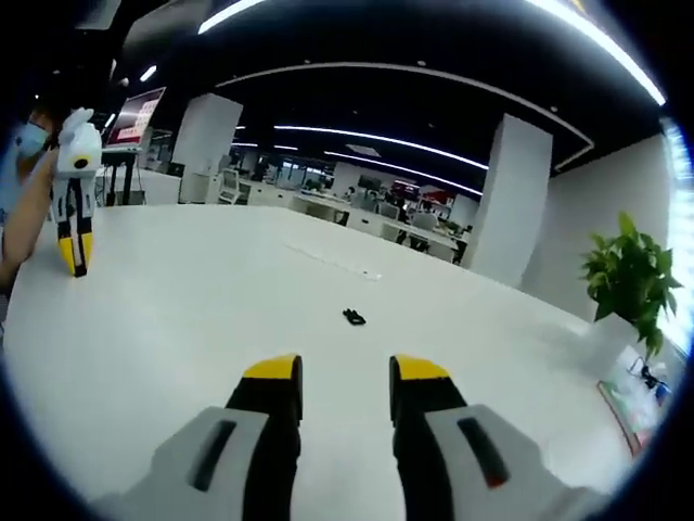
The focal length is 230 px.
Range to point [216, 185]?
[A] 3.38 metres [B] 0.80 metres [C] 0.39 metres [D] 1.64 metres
[A]
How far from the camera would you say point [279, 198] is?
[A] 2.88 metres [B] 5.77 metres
[A]
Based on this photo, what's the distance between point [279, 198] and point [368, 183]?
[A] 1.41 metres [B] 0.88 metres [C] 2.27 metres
[C]
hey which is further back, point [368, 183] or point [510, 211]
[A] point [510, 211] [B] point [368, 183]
[B]
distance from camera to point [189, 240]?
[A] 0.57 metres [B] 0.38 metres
[B]
